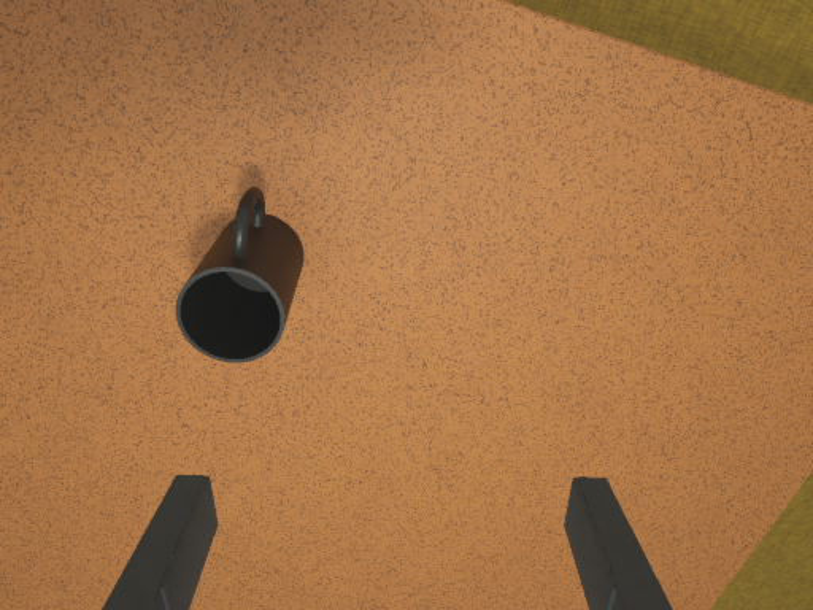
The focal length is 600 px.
For the tool tip to get to point (477, 32), move it 6 cm to the right, 5 cm up and 40 cm forward.
Measured from the fingertips, the mug at (235, 301) is 41 cm away.
To point right at point (389, 13), I need to shift 1 cm to the left and 6 cm up.
